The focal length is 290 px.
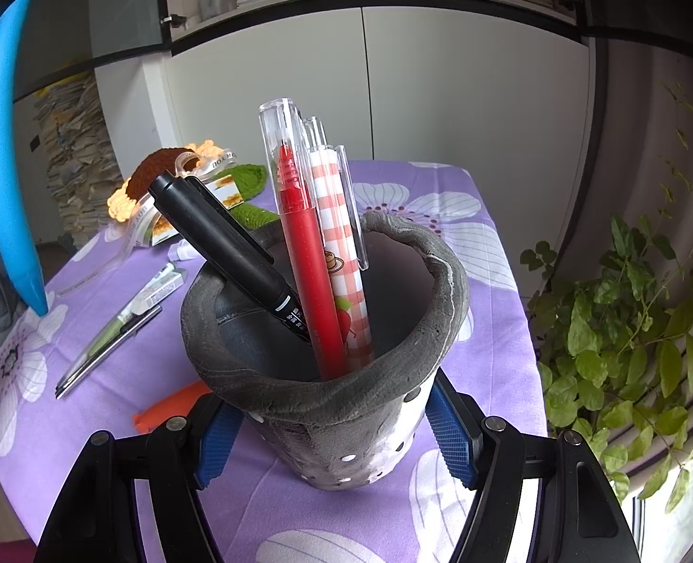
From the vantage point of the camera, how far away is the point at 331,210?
3.13 inches

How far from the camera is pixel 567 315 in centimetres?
35.1

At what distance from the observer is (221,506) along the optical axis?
0.318ft

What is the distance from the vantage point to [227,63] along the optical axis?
1.628ft

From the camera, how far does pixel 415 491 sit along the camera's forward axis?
103 millimetres

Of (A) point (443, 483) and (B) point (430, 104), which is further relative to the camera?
(B) point (430, 104)

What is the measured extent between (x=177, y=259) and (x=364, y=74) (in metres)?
0.52

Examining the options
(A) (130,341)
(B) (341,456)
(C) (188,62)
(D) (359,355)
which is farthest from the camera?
(C) (188,62)

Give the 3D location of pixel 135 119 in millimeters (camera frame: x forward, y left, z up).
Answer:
(543, 572, 453)

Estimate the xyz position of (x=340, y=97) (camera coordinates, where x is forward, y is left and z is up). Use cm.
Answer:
(53.9, 1.0, 40.1)

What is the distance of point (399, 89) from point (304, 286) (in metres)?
0.60

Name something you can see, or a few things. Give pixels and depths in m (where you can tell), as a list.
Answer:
- leafy plant (621,345)
- black marker (227,246): 0.070 m
- purple flowered tablecloth (485,345): 0.162 m
- red pen (309,270): 0.075 m
- checked pen (345,270): 0.084 m
- grey pen holder (340,420): 0.044 m

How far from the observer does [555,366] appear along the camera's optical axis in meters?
0.37

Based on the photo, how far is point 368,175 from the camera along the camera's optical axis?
382mm

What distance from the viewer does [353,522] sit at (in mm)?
93

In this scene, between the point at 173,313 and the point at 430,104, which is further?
the point at 430,104

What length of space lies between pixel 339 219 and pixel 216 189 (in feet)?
0.94

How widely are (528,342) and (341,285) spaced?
0.15 metres
